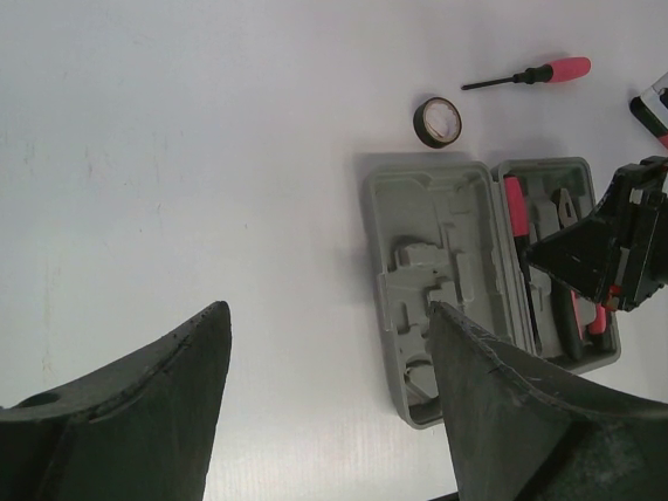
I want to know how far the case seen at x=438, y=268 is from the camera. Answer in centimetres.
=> 37 centimetres
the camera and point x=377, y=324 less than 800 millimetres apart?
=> yes
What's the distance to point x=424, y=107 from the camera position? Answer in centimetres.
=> 39 centimetres
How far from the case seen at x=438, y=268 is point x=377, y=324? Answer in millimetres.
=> 68 millimetres
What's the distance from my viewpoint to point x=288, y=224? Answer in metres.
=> 0.34 metres
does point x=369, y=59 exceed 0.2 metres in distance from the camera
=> yes
